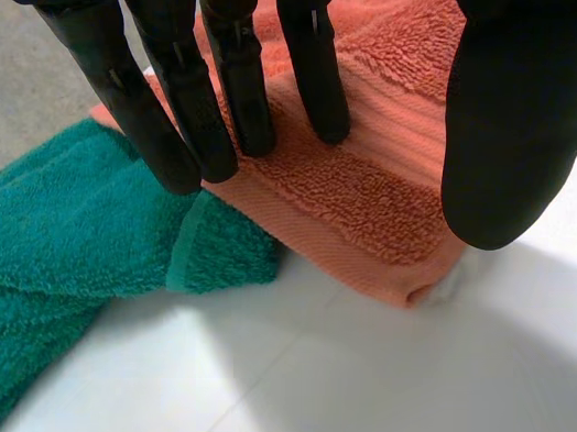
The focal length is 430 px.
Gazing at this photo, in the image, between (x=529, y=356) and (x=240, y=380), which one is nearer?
(x=529, y=356)

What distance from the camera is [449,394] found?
0.105 m

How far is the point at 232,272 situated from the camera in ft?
0.520

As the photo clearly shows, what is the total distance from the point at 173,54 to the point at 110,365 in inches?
5.16

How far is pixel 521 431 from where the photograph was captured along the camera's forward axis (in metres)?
0.093

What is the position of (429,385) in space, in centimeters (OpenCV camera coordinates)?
(3.6, 4.4, 10.9)

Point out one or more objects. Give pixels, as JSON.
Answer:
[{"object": "towel", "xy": [368, 187]}]

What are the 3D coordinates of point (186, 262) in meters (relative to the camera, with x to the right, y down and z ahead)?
(-0.038, 0.017, 0.161)

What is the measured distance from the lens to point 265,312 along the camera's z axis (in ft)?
0.499

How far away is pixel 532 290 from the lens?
109 millimetres

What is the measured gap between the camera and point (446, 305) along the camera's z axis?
0.391 feet

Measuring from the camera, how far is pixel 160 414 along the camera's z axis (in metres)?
0.149

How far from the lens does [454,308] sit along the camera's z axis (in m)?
0.117

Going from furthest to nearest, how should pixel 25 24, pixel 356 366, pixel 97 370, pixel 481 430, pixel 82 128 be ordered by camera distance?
pixel 25 24, pixel 82 128, pixel 97 370, pixel 356 366, pixel 481 430

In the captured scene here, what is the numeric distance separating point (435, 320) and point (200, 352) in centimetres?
8.5

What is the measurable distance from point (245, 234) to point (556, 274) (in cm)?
9.8

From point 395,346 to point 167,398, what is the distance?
0.084 meters
